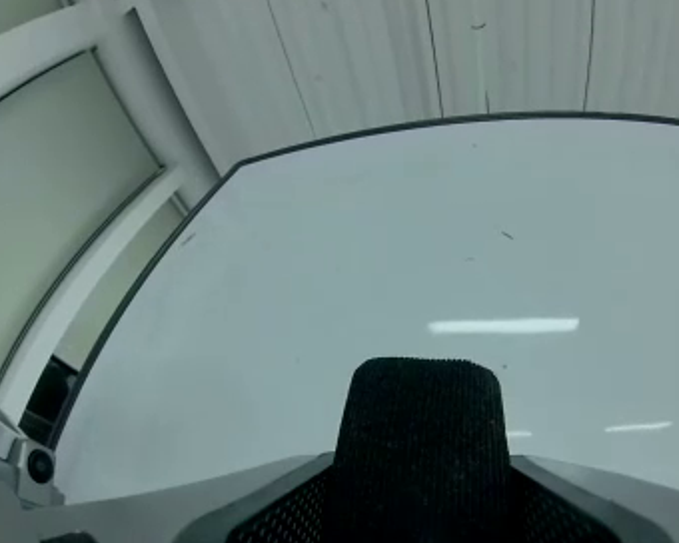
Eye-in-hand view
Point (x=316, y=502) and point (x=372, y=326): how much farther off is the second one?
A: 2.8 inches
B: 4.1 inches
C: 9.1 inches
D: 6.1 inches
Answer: B: 4.1 inches
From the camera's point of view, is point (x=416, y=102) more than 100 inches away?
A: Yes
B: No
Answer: B: No
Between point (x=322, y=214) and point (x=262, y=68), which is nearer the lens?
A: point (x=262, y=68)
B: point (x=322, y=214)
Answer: B: point (x=322, y=214)
